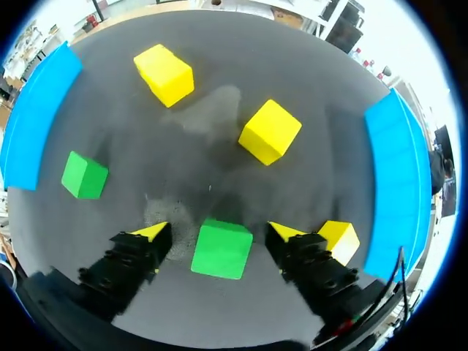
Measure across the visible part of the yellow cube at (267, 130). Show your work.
True span ≈ 2.9 cm
Opposite edges: (251, 117), (288, 148)
Span in the image = √((288 − 251)² + (148 − 117)²) = 48 px
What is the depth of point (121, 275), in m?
0.04
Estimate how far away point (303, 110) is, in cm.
12.6
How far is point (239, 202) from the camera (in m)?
0.11
